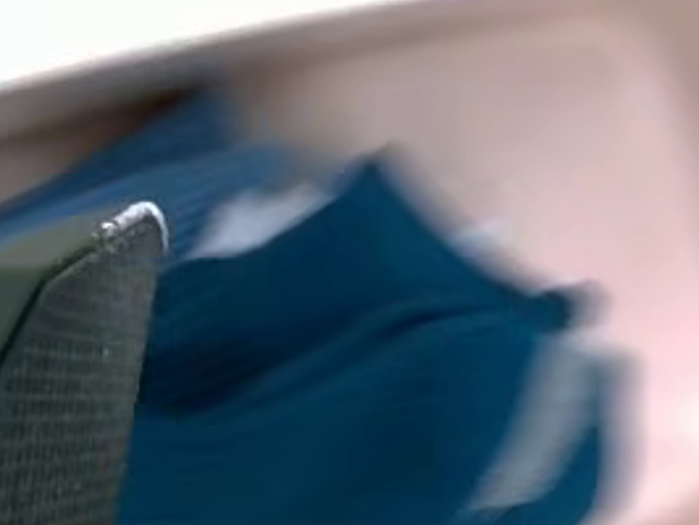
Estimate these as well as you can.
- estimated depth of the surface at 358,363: 19.4 cm
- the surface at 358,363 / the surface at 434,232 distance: 3.4 cm
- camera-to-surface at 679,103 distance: 30.3 cm
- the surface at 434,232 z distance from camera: 21.1 cm
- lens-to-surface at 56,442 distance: 7.9 cm
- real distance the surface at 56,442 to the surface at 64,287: 1.1 cm
